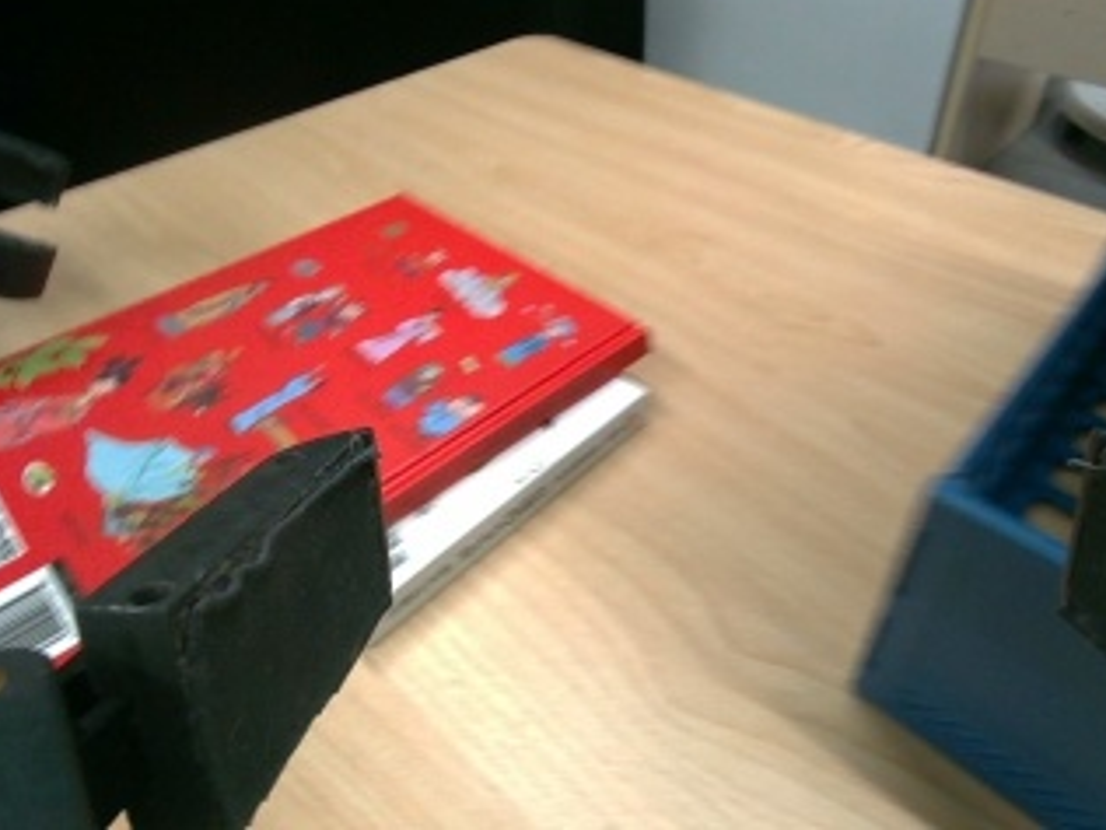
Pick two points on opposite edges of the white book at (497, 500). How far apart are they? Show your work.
Physical size: about 2.1 cm
Edges: (476, 474), (516, 523)
Size in pixels = sqrt((516 - 476)^2 + (523 - 474)^2) = 63 px
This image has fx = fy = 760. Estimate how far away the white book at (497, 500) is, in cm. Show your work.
Distance = focal length * physical size / size in pixels = 760 * 2.1 / 63 = 25.3 cm
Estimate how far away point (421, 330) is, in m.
0.29
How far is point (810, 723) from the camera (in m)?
0.21
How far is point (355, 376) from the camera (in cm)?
27.5
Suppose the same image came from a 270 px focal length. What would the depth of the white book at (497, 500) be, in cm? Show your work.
Distance = focal length * physical size / size in pixels = 270 * 2.1 / 63 = 9.0 cm
